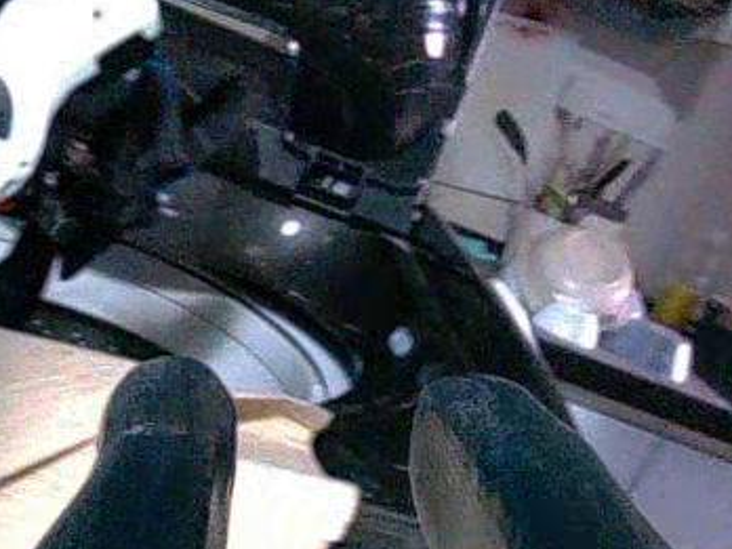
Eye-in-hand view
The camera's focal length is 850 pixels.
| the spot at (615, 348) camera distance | 105.2 centimetres |
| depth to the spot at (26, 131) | 32.7 centimetres |
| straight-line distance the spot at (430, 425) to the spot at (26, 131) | 27.8 centimetres |
